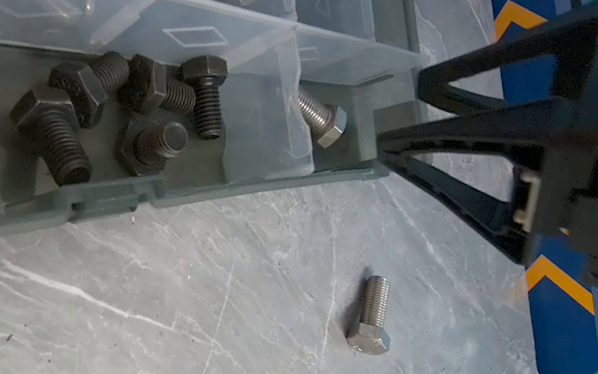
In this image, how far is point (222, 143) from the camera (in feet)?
0.80

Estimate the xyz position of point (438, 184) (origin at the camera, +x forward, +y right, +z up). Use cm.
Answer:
(23.6, 6.2, 0.0)

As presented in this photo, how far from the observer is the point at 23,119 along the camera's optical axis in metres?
0.14

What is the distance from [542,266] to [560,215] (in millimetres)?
575

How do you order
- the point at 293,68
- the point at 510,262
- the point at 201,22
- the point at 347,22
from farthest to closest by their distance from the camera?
1. the point at 510,262
2. the point at 347,22
3. the point at 293,68
4. the point at 201,22

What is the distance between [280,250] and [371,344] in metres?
0.09

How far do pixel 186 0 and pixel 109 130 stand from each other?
6.5cm

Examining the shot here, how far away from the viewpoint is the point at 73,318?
0.17 metres

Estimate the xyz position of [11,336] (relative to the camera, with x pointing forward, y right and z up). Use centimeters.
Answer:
(14.9, -10.6, -5.1)

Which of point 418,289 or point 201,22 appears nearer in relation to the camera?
point 201,22

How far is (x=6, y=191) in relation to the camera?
0.15 meters

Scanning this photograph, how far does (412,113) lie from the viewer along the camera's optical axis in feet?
1.10

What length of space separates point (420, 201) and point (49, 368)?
1.128 ft

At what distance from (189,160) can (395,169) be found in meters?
0.10

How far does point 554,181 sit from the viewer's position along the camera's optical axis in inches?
7.61

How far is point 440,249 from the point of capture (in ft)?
1.51

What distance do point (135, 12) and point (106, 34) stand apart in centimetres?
2.1

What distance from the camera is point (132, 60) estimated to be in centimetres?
19.4

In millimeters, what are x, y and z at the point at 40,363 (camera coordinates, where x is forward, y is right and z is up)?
(156, -99, -63)

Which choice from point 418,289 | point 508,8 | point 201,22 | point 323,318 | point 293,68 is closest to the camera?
point 201,22

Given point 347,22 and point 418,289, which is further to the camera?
point 418,289

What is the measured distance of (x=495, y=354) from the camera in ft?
1.78

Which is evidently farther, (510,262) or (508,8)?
(508,8)
